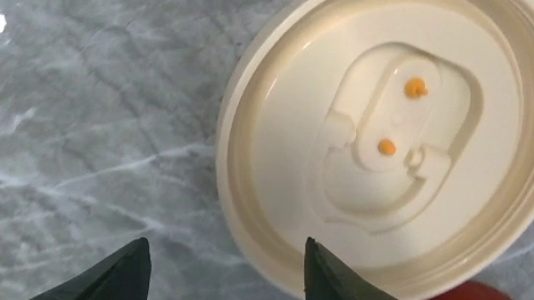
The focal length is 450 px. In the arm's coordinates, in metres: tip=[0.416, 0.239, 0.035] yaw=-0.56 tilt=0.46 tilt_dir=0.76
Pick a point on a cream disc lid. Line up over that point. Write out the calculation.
Cream disc lid: at (396, 117)
Going straight down, the gripper lands at: (219, 222)
Gap right in the image ≈ 0.060 m
Gap up in the image ≈ 0.040 m
Image right, in the arm's axes = (cos(yaw), sin(yaw)) = (cos(-0.56), sin(-0.56)) = (0.847, -0.531)
Image up, in the arm's axes = (-sin(yaw), cos(yaw)) = (0.531, 0.847)
Move = gap right * image right + gap up * image up = 0.060 * (0.847, -0.531) + 0.040 * (0.531, 0.847) = (0.072, 0.002) m
New position = tip + move = (0.416, 0.239) + (0.072, 0.002) = (0.488, 0.241) m
Length of the move = sqrt(0.072^2 + 0.002^2) = 0.072 m
Lined up to begin with (within 0.02 m)? 0.072 >= 0.02, so no
